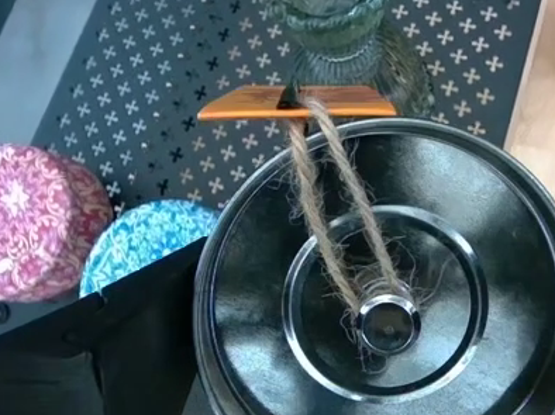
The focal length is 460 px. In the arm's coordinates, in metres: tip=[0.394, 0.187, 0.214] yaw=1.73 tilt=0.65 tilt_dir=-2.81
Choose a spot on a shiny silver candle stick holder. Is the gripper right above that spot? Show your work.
Shiny silver candle stick holder: pixel (389, 289)
Going straight down, the gripper lands at: (377, 258)
Gap right in the image ~ 0.003 m
Gap up in the image ~ -0.009 m
Image right, in the arm's axes = (cos(yaw), sin(yaw)) = (cos(1.73), sin(1.73)) = (-0.159, 0.987)
Image up, in the arm's axes = (-sin(yaw), cos(yaw)) = (-0.987, -0.159)
Move = gap right * image right + gap up * image up = 0.003 * (-0.159, 0.987) + (-0.009) * (-0.987, -0.159) = (0.008, 0.004) m
New position = tip + move = (0.394, 0.187) + (0.008, 0.004) = (0.402, 0.191) m
Length of the move = sqrt(0.008**2 + 0.004**2) = 0.009 m
Lined up (within 0.02 m)? 0.009 < 0.02, so yes
